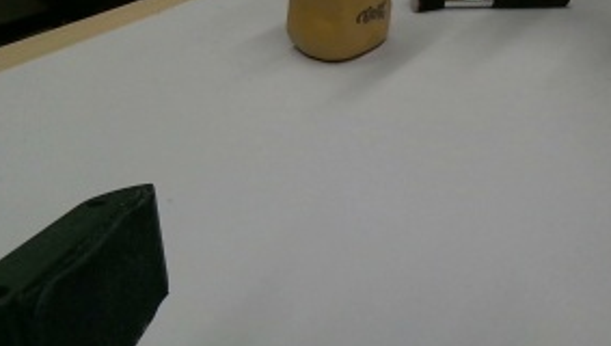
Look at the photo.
Is the spot at (132, 260) further back in the scene than the spot at (288, 74)?
=> no
Distance of the spot at (26, 156) from the lens? I need it in millimeters. Leave out the unit.
=> 300
200 millimeters — is the spot at (303, 59) closer than that to the camera?
=> no
How long would a straight line from the spot at (26, 156) to the pot at (340, 5) be? I need it in millimeters. Leave out the unit.
=> 223
Is the pot at (340, 5) at less than 500 millimeters from the camera?
=> yes
